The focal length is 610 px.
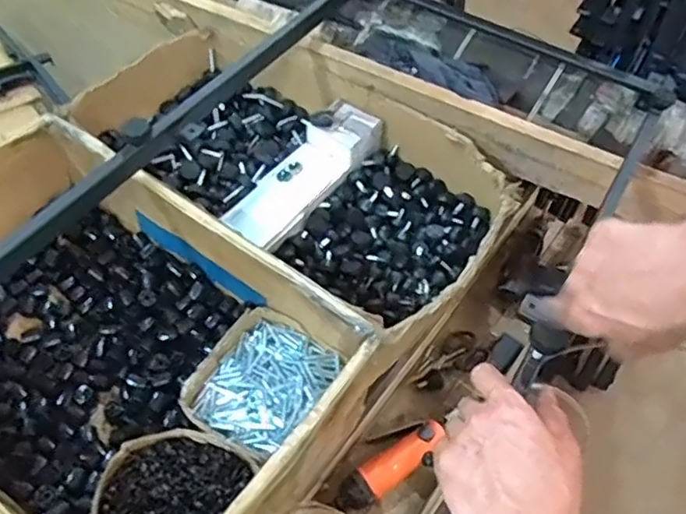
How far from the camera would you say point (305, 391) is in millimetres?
673

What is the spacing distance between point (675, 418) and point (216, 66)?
4.795 ft

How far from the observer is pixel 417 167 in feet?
3.025

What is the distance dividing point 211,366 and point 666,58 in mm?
768

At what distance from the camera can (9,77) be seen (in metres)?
1.837

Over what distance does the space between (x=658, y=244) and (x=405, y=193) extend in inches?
20.05

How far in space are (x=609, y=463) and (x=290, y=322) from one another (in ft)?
3.401

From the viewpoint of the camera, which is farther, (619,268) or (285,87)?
(285,87)

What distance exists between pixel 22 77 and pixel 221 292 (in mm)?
1465

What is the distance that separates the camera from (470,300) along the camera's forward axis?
90.8 cm

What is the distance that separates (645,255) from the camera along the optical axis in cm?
42.0

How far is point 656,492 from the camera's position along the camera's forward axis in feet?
4.494

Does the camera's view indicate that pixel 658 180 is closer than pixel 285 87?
Yes

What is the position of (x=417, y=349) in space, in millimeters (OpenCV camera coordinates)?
(97, 121, 797)

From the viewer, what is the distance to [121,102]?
3.074ft

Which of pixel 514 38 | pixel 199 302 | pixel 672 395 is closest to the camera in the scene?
pixel 199 302

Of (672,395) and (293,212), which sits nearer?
(293,212)

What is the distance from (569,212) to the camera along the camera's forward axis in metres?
1.054

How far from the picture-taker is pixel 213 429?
0.647 meters

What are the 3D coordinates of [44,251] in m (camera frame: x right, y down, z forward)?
(-0.390, -0.008, 0.797)

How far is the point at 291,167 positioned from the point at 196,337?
0.918 feet

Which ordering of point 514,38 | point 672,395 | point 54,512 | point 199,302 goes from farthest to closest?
point 672,395
point 514,38
point 199,302
point 54,512

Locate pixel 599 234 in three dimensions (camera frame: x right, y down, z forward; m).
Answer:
(0.194, -0.017, 0.460)
